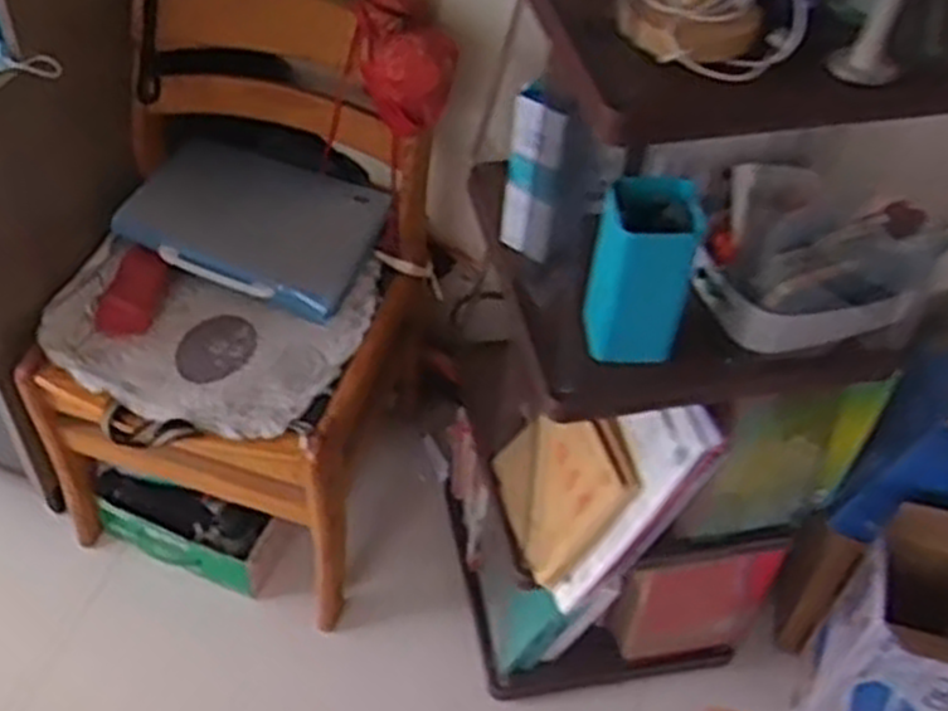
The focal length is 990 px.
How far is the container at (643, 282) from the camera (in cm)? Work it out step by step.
Edges: (662, 176), (625, 365)
Physical size ≈ 17.7 cm
Size in pixels = sqrt((662 - 625)^2 + (365 - 176)^2) = 193 px
Distance = focal length * physical size / size in pixels = 990 * 17.7 / 193 = 90.8 cm
